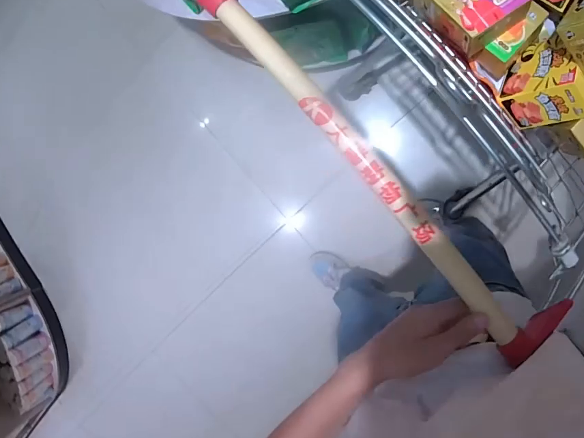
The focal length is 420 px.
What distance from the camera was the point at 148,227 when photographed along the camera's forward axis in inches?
60.31

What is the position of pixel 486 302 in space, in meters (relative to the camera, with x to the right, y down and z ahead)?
(0.189, 0.081, 0.374)

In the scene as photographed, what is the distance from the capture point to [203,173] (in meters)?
1.451

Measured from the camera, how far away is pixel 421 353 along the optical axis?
1.222 ft

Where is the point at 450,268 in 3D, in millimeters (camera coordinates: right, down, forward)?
(149, 47, 374)

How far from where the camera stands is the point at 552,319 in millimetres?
363

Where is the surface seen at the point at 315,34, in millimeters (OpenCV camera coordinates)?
(51, -474, 1004)

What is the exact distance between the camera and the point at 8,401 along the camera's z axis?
1444 mm

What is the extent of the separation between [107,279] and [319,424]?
1451 millimetres

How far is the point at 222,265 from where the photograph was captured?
153.7 cm

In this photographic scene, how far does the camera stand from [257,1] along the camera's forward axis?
27.16 inches

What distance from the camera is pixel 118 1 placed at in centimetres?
127.9

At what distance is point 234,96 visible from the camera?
1.355m
